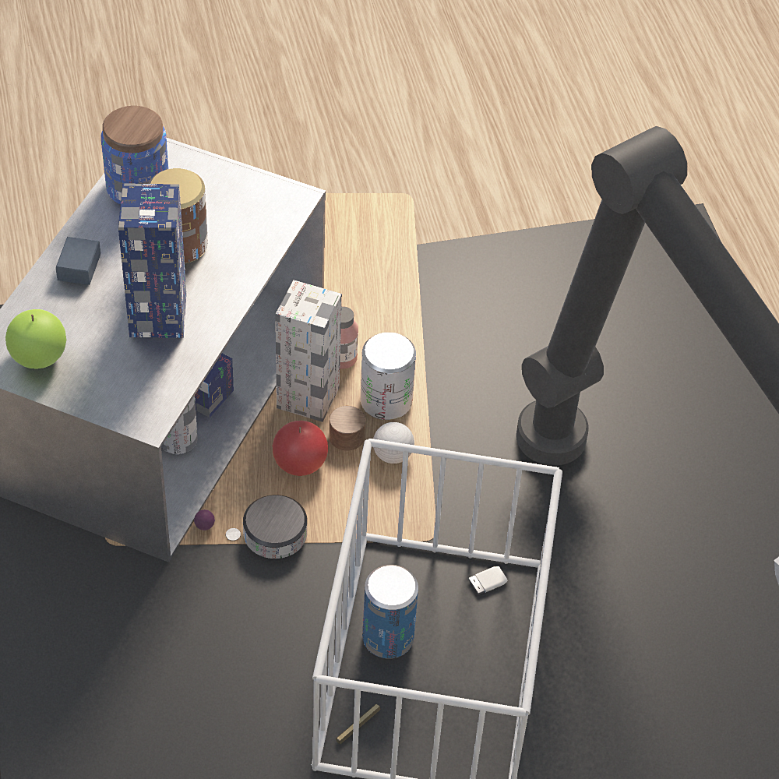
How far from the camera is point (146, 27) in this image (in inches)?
177.59

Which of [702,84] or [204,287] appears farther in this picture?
[702,84]

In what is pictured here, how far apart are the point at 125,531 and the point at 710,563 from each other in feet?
2.54

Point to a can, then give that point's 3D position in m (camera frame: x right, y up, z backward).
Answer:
(387, 375), at (-0.003, 0.018, -2.597)

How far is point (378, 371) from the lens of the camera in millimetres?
2595

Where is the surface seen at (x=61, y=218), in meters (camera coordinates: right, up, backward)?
(-0.703, 0.367, -4.105)

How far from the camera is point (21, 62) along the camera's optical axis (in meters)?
4.42

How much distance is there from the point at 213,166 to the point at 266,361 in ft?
0.95

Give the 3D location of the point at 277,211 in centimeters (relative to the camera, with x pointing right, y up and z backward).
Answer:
(-15.1, 24.0, -258.4)

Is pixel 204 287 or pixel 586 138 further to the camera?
pixel 586 138

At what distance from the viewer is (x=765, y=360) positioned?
209.6 cm

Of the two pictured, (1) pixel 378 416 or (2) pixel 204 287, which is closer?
(2) pixel 204 287

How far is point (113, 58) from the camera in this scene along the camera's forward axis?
14.562 ft

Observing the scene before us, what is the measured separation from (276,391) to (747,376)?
2.228 ft

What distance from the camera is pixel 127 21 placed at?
4.52m

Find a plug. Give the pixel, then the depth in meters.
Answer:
[488, 579], 2.502 meters

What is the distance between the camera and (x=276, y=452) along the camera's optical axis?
8.446ft

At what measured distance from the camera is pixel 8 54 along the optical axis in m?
4.43

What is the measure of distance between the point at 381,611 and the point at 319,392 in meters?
0.40
